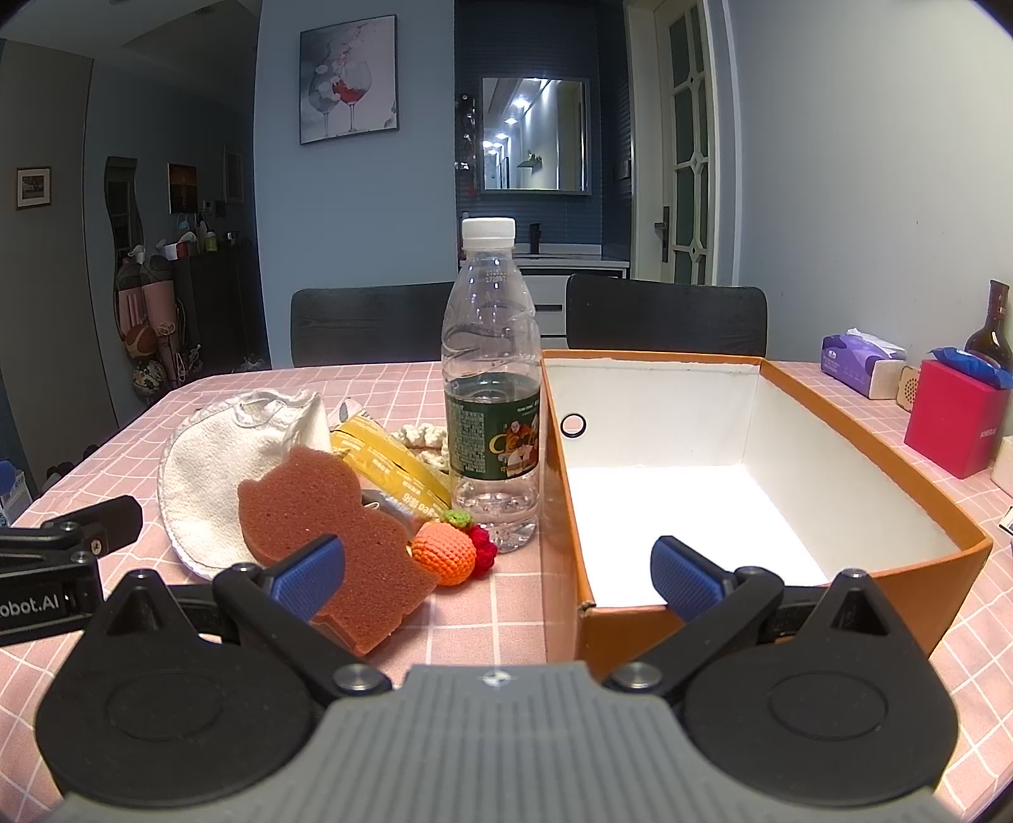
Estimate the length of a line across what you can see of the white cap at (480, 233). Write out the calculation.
True span ≈ 3.2 cm
Endpoints: (461, 233), (515, 233)
Span in the image = 515 - 461 = 54 px
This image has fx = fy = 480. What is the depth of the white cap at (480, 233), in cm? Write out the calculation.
Depth = focal length * true span / span in the image = 480 * 3.2 / 54 = 28.4 cm
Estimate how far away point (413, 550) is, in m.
0.30
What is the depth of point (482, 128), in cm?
215.6
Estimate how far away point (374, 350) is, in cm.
82.2
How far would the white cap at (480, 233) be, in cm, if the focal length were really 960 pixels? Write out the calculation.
Depth = focal length * true span / span in the image = 960 * 3.2 / 54 = 56.9 cm
